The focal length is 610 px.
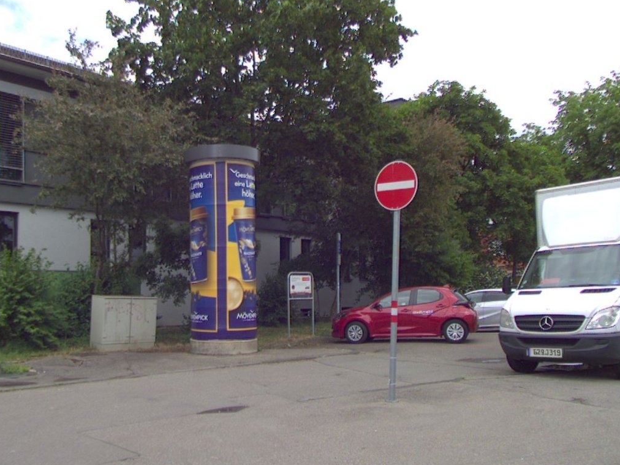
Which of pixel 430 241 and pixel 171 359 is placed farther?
pixel 430 241

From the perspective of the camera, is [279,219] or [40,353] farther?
[279,219]

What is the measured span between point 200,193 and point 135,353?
342cm

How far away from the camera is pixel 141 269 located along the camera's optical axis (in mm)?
16658

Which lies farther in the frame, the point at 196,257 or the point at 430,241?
the point at 430,241

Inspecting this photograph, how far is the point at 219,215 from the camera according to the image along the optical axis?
40.4ft

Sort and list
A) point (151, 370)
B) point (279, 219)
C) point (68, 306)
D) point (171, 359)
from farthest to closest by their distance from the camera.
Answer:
point (279, 219), point (68, 306), point (171, 359), point (151, 370)

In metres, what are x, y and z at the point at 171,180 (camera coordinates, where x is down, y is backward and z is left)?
(-1.18, -13.96, 3.24)

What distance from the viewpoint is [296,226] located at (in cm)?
2302

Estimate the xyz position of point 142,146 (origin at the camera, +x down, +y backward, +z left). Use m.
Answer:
(-1.74, -12.43, 3.49)

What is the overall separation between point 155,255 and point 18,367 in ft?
24.4

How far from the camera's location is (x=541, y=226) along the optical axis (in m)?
12.9

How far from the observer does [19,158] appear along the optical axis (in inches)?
661

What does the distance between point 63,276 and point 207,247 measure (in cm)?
471

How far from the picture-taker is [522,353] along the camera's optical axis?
10889 millimetres

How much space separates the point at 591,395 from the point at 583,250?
4595 mm

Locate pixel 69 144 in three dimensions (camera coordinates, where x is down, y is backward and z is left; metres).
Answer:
(-1.93, -13.22, 5.39)

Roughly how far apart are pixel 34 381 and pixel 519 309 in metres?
7.93

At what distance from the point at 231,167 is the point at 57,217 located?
8.14 m

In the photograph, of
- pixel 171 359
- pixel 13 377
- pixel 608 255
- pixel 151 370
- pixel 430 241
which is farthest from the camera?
pixel 430 241

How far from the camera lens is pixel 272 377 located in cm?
949

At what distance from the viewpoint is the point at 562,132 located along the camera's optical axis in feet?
164

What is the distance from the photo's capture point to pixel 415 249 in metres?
22.9
